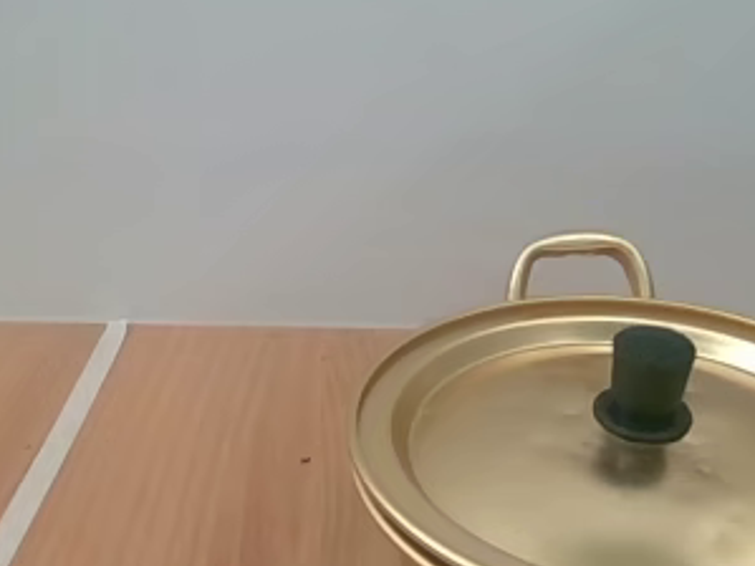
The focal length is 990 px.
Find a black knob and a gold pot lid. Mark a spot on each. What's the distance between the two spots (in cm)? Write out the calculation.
Black knob: at (640, 408), depth ≈ 27.7 cm
Gold pot lid: at (549, 463), depth ≈ 27.3 cm
Offset in the image plane ≈ 3.0 cm
Depth offset = 27.7 - 27.3 = 0.4 cm
Distance = sqrt(offset in the image plane^2 + depth offset^2) = sqrt(3.0^2 + 0.4^2) = 3.0 cm
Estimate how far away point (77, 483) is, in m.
0.39
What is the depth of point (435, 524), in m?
0.25
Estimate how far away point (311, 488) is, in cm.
38.6
